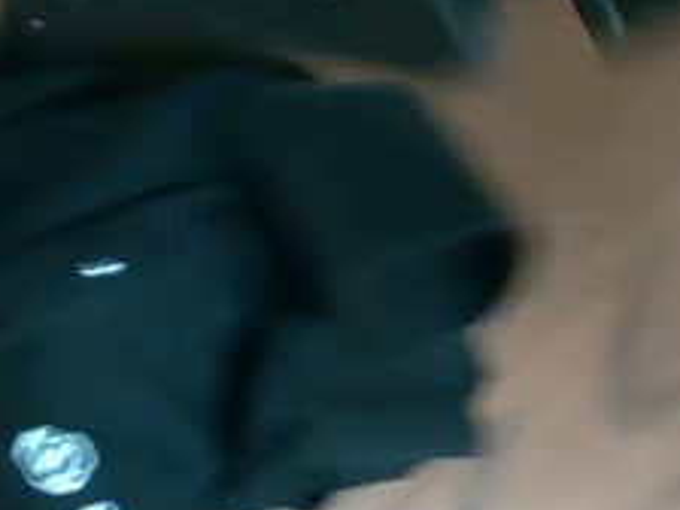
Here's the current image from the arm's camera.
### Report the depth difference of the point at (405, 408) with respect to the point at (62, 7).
6.7 inches

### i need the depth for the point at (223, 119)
12.1 inches

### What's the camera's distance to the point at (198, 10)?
6.0 inches

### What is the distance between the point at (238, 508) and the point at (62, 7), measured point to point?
8.7 inches

